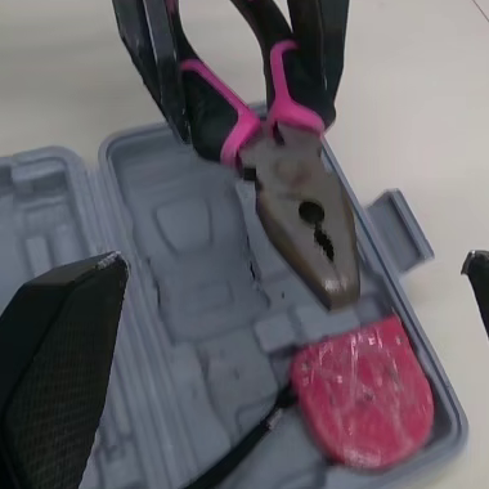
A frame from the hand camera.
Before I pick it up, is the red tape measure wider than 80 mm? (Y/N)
N
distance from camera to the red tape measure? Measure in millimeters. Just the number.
215
